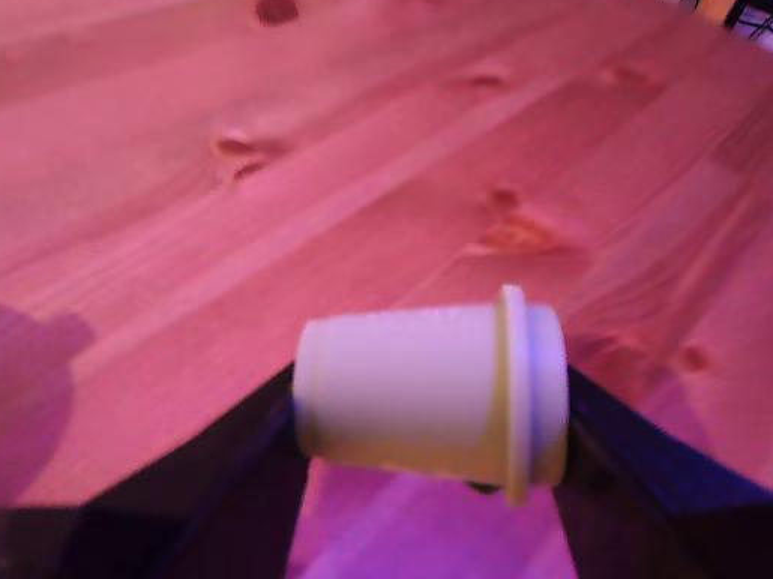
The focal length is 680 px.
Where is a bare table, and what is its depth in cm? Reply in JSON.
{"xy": [360, 101], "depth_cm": 36.1}
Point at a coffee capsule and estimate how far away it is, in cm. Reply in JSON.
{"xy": [430, 398], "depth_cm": 10.3}
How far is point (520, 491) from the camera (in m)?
0.102
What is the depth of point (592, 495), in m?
0.097
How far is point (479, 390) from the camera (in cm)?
10.2
